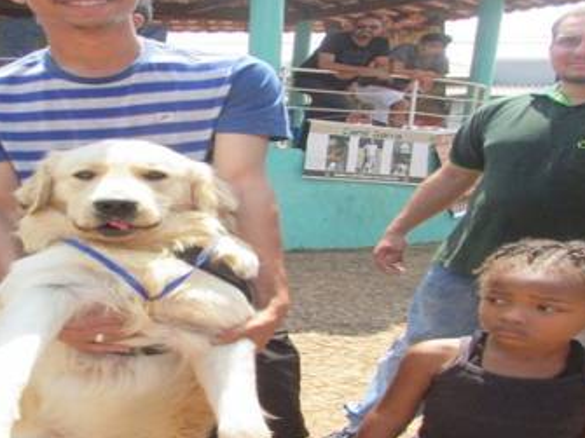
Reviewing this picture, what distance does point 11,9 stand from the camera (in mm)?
15171

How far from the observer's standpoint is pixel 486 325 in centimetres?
244

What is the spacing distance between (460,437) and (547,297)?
455mm

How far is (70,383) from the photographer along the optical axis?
2443 millimetres

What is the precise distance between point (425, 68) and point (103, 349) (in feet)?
33.5

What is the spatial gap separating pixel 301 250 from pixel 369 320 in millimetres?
3419

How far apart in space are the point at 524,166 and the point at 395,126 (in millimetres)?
7909

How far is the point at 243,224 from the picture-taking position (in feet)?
8.54

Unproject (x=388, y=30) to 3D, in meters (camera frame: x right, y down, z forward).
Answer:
(1.36, -2.72, 12.73)

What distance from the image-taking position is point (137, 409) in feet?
8.10

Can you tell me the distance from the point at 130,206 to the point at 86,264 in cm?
22

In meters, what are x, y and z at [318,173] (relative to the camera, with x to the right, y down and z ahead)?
(0.30, -0.54, 10.45)

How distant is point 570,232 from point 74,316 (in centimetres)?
189

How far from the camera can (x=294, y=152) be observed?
33.9ft

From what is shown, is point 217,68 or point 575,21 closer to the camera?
point 217,68

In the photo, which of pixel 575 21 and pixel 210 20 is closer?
pixel 575 21

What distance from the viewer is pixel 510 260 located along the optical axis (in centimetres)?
244

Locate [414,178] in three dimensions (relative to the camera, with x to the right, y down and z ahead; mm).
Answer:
(1531, -509, 11233)

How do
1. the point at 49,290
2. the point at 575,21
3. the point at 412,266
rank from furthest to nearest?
the point at 412,266 → the point at 575,21 → the point at 49,290

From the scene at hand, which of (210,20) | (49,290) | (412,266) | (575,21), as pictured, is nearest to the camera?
(49,290)

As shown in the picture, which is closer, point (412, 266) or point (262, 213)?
point (262, 213)

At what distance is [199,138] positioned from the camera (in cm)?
250

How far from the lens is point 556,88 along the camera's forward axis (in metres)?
3.51
